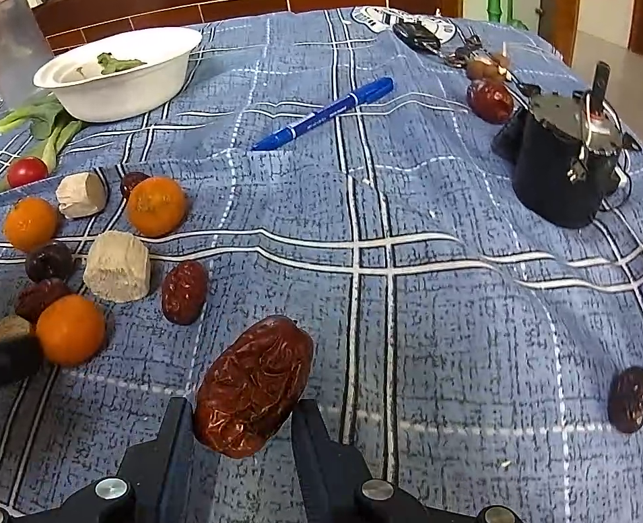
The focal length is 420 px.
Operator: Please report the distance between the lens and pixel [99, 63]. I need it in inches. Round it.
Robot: 13 in
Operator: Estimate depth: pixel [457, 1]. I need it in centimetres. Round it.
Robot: 68 cm
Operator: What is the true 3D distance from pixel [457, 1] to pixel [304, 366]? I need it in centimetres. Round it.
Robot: 84 cm
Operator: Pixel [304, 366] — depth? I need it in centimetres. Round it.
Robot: 12 cm
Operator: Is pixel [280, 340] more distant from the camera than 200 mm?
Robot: nope
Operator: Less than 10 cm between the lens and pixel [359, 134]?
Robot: nope
